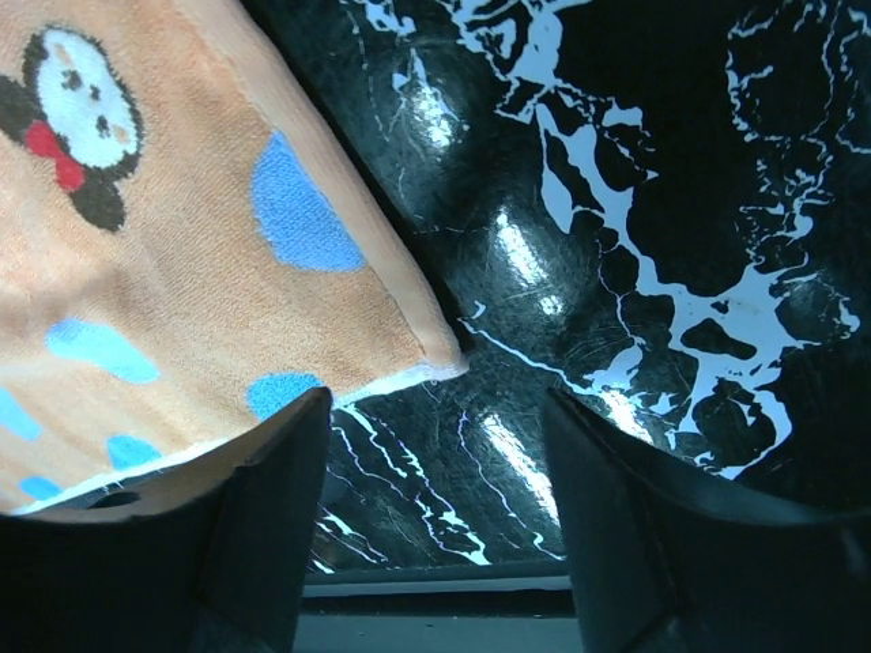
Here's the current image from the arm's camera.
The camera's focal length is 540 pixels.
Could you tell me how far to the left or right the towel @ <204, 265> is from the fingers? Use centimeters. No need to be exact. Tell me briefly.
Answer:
Around 7 centimetres to the left.
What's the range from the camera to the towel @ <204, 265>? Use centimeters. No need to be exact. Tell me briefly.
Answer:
Approximately 17 centimetres.
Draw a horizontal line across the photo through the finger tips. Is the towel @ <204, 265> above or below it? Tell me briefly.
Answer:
The towel @ <204, 265> appears above the finger tips in the photo.
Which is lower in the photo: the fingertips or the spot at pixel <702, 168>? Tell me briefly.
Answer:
In the photo, the fingertips appear lower than the spot at pixel <702, 168>.
